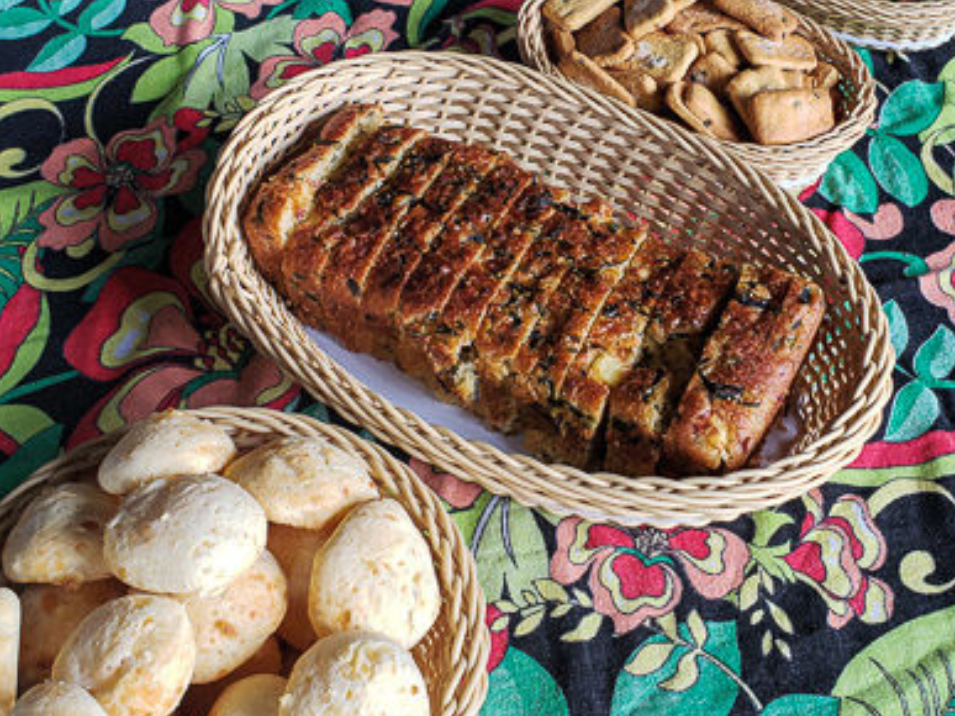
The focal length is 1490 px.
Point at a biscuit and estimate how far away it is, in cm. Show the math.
Pixel: (183, 534)
Endpoints: (107, 549), (262, 519)
Apparent size = sqrt((262 - 107)^2 + (549 - 519)^2) = 158 px
True size ≈ 6.0 cm
Distance = focal length * true size / apparent size = 1490 * 6.0 / 158 = 56.6 cm
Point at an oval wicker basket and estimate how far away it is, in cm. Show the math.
Pixel: (591, 171)
Endpoints: (235, 137), (887, 393)
Apparent size = sqrt((887 - 235)^2 + (393 - 137)^2) = 700 px
True size ≈ 34.8 cm
Distance = focal length * true size / apparent size = 1490 * 34.8 / 700 = 74.1 cm
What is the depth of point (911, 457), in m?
0.713
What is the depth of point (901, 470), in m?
0.709
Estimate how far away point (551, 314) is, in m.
0.695
